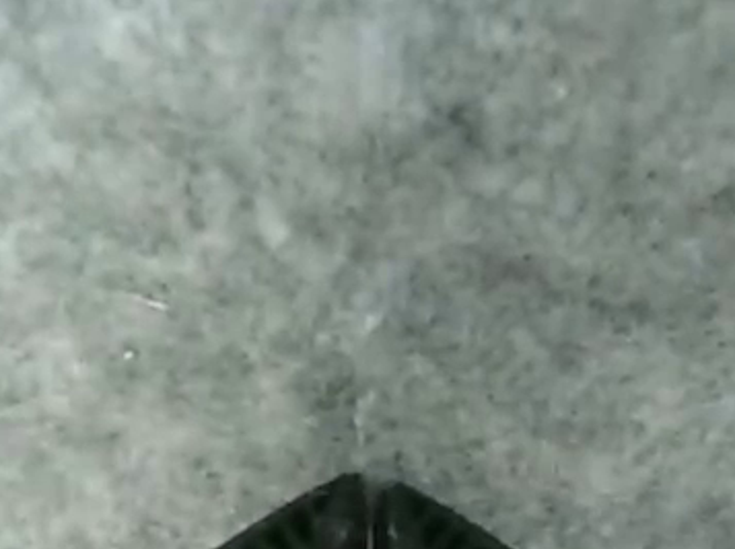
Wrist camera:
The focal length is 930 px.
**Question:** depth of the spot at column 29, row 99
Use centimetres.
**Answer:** 11 centimetres

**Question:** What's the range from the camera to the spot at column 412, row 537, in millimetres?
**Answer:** 107 millimetres

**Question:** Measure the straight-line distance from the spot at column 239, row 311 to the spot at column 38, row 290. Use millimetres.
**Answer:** 24 millimetres

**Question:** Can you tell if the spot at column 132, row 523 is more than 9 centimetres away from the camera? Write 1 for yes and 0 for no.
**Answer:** 1

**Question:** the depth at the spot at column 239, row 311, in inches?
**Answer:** 4 inches

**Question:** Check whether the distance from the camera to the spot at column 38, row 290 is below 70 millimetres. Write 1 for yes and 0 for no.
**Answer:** 0

